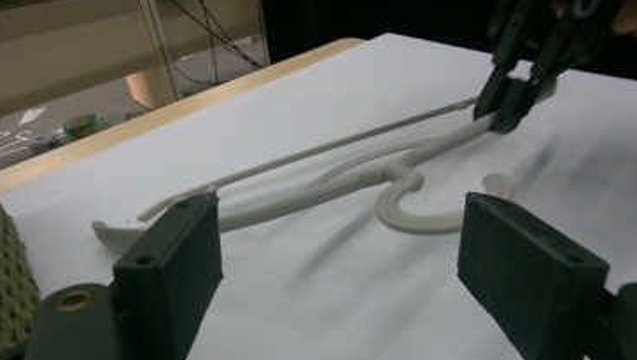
What's the camera's distance to pixel <144, 322>? (Unit: mm) No need to be exact.

69

What's the camera's distance to pixel <9, 109>? (Unit: mm) No need to be exact.

1365

What's the camera's distance to pixel <511, 51>? (Unit: mm) No need to be exact.

273

What's the camera's distance to pixel <2, 48>? (Unit: mm) No need to be exact.

1281

What's the camera's distance to pixel <385, 156>? (Unit: mm) No need to be exact.

370

What's the camera's distance to pixel <588, 303>? (Unit: mm) No need to be exact.

70

